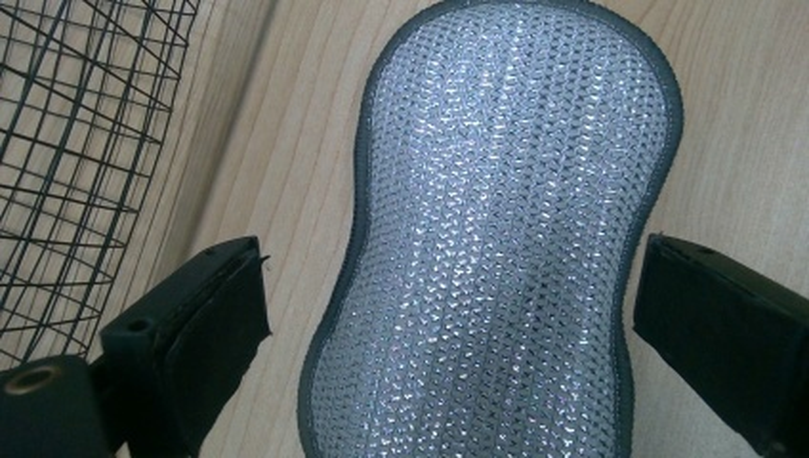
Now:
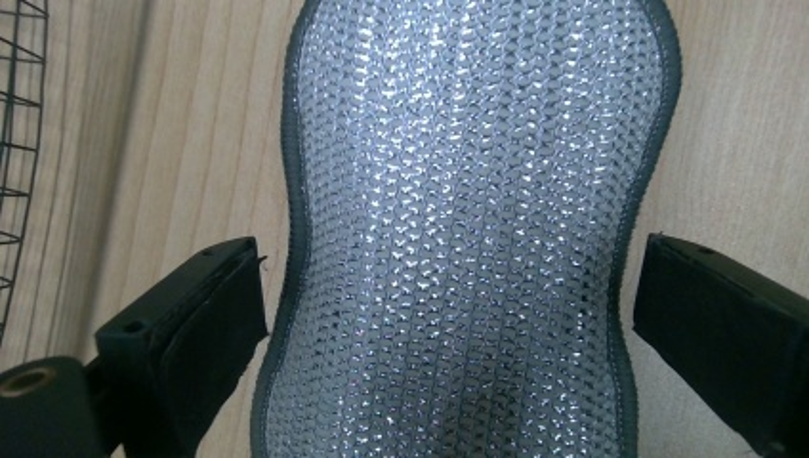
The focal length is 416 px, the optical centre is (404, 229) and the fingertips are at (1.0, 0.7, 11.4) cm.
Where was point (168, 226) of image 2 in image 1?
[252, 212]
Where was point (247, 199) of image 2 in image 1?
[318, 197]
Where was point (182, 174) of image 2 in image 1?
[268, 172]
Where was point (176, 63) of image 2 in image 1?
[276, 86]
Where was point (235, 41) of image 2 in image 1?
[324, 73]
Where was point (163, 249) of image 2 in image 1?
[245, 230]
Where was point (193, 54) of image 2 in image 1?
[290, 80]
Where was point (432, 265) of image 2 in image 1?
[467, 256]
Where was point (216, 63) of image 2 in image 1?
[307, 88]
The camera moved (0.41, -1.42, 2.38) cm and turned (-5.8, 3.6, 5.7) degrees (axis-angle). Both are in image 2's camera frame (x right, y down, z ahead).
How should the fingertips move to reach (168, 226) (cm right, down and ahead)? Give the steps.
In image 1: (252, 212)
Lens distortion: small
With the camera's turn undone = (252, 212) rotated by (5.8, -3.6, -5.7) degrees = (217, 186)
Disparity in x = 217 - 168 = 49 px
Pixels from centre = 217 - 404 = -187 px
Depth = (focal length * move right - pixels from centre * move ahead) / disparity = (416 * 0.41 - (-187) * 2.38) / 49 = (170.56 - (-445.06)) / 49 = 615.62 / 49 = 12.6 cm
Right of the camera = (x - centre x) * depth / focal length = (168 - 404) * 12.6 / 416 = -7.1 cm
Down from the camera = (y - centre y) * depth / focal length = (226 - 229) * 12.6 / 416 = -0.1 cm
Offset = (right, down, depth) - fingertips = (-7.1, -0.1, 12.6) - (1.0, 0.7, 11.4) = (-8.1, -0.8, 1.2) cm
Between the fingers? no
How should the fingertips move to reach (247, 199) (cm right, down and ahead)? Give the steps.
In image 1: (318, 197)
Lens distortion: small
With the camera's turn undone = (318, 197) rotated by (5.8, -3.6, -5.7) degrees = (284, 164)
Disparity in x = 284 - 247 = 37 px
Pixels from centre = 284 - 404 = -120 px
Depth = (focal length * move right - pixels from centre * move ahead) / disparity = (416 * 0.41 - (-120) * 2.38) / 37 = (170.56 - (-285.6)) / 37 = 456.16 / 37 = 12.3 cm
Right of the camera = (x - centre x) * depth / focal length = (247 - 404) * 12.3 / 416 = -4.6 cm
Down from the camera = (y - centre y) * depth / focal length = (199 - 229) * 12.3 / 416 = -0.9 cm
Offset = (right, down, depth) - fingertips = (-4.6, -0.9, 12.3) - (1.0, 0.7, 11.4) = (-5.6, -1.6, 0.9) cm
Between the fingers? no
